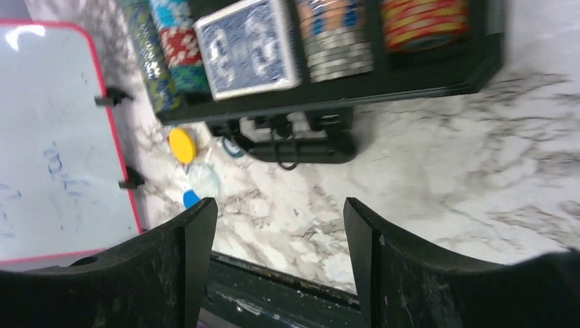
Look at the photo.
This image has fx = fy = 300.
Prompt: the depth at pixel (280, 53)? Give it in cm.
Response: 20.8 centimeters

Prompt: the depth at the yellow button near (182, 144)? Give it in cm.
Response: 39.6 centimeters

Prompt: the depth at the whiteboard near (55, 137)? Give it in cm.
Response: 45.4 centimeters

Prompt: the depth at the case handle near (301, 147)? Give it in cm.
Response: 27.0 centimeters

Prompt: the depth at pixel (450, 74)? Give it in cm.
Response: 15.9 centimeters

Prompt: the depth at pixel (322, 269)? Give it in cm.
Response: 34.3 centimeters

